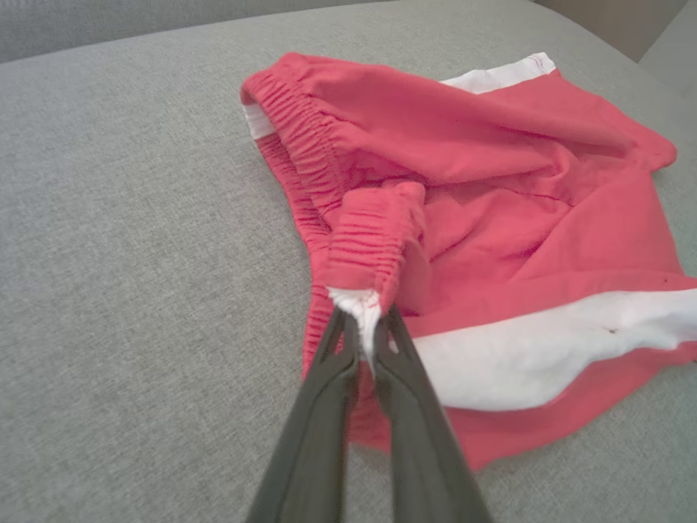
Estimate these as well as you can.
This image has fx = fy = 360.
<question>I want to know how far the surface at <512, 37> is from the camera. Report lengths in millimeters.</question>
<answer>Roughly 367mm.</answer>
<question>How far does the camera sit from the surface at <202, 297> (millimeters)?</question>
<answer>Approximately 144mm.</answer>
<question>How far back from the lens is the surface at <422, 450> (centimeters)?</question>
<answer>Roughly 5.9cm.</answer>
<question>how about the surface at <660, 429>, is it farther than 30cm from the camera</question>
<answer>No.</answer>
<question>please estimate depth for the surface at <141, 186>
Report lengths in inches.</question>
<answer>The camera is 6.6in from the surface at <141, 186>.</answer>
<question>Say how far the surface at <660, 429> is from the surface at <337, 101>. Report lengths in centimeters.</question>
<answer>Straight line: 22.4cm.</answer>
